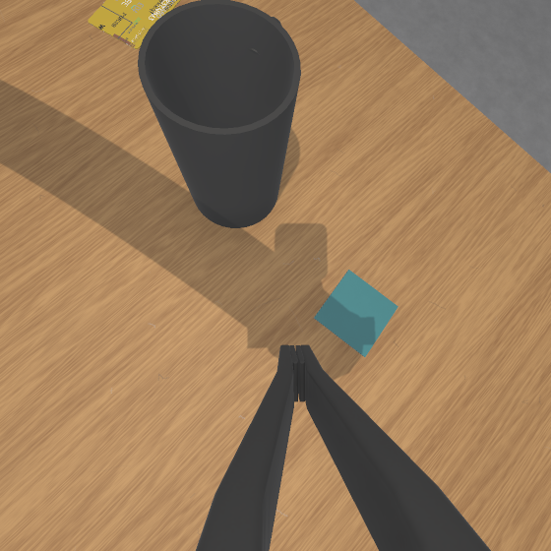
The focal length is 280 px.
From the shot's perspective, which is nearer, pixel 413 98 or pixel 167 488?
pixel 167 488

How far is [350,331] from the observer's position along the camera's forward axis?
220mm

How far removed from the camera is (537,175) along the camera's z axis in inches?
10.40

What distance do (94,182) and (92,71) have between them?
0.11 metres

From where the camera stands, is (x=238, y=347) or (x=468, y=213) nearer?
(x=238, y=347)

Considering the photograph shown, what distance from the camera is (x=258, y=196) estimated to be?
0.612 feet

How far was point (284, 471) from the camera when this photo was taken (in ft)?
0.65

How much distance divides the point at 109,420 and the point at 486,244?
13.00 inches

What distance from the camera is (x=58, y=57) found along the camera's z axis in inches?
9.75

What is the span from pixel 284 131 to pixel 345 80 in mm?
179

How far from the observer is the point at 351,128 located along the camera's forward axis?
25.8 centimetres

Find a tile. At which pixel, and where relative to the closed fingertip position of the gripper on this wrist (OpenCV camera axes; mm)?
(356, 313), offset (55, -11, 90)

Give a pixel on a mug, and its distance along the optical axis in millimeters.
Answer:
[223,88], 179 millimeters

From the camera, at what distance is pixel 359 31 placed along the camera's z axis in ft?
0.92

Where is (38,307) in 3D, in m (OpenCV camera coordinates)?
(-0.174, 0.023, 0.207)

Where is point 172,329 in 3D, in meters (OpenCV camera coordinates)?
(-0.077, 0.040, 0.211)

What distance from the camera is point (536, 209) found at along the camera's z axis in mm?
257

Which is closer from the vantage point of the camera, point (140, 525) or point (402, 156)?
point (140, 525)

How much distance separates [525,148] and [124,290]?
1.52 meters

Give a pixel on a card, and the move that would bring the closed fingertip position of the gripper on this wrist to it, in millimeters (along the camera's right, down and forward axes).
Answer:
[130,18], offset (-144, -279, 127)
